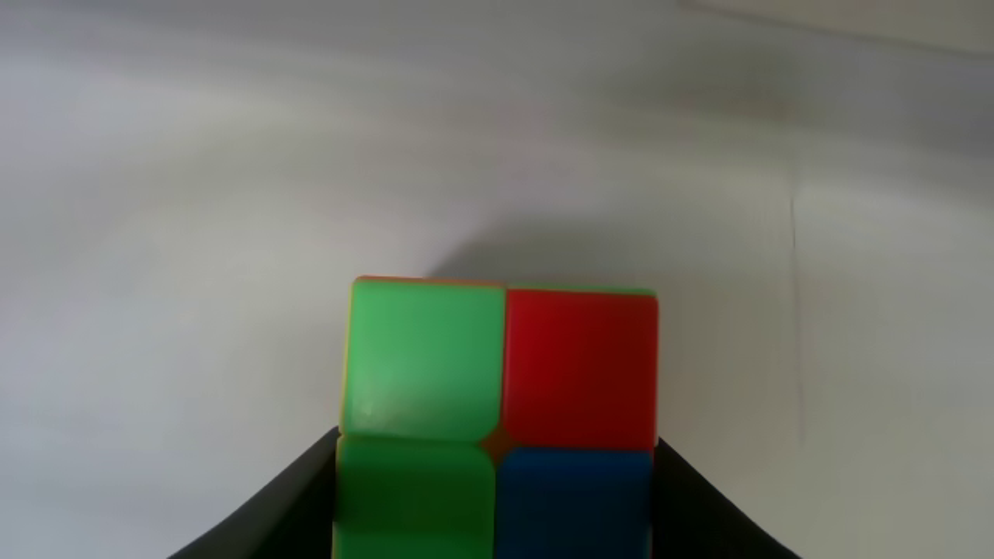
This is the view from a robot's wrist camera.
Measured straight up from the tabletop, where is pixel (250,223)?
0 mm.
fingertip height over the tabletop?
38 mm.
